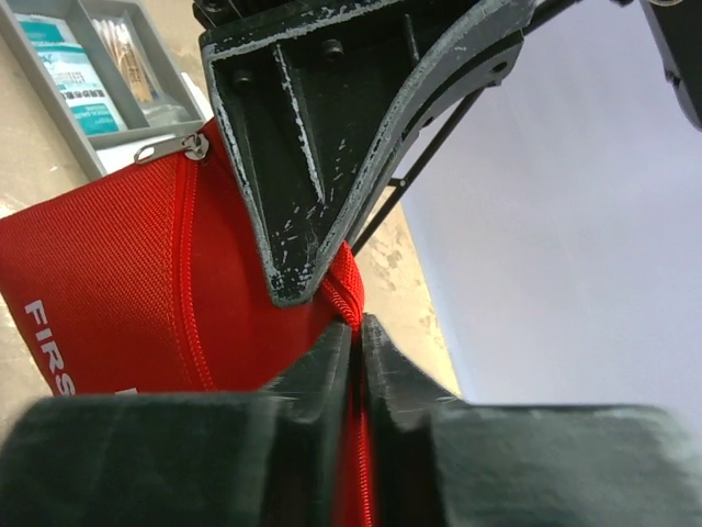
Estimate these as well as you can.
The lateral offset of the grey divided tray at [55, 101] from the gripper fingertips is 27.2 centimeters to the left.
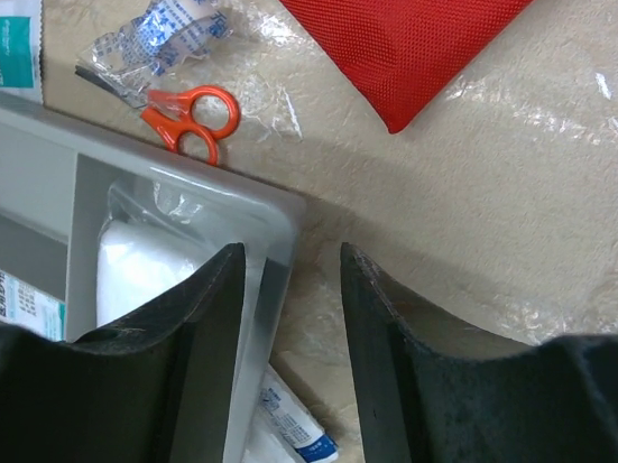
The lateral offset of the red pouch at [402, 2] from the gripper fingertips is 3.7 centimeters to the right.
